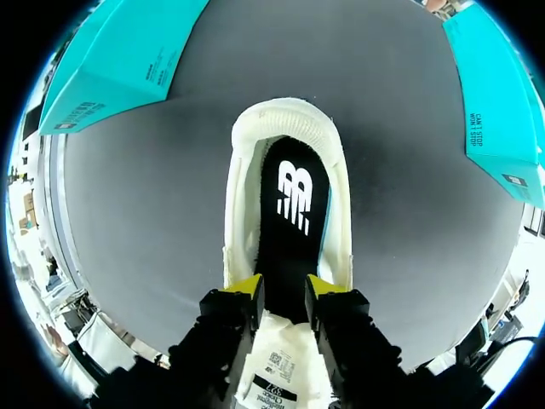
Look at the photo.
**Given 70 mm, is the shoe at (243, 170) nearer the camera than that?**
no

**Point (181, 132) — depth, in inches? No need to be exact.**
I'd estimate 7 in.

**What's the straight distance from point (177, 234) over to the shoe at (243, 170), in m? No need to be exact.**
Roughly 0.17 m in a straight line.

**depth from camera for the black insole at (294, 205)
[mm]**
It's roughly 145 mm from the lens.

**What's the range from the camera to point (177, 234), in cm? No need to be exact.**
Depth: 20 cm.

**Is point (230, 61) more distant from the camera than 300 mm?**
no

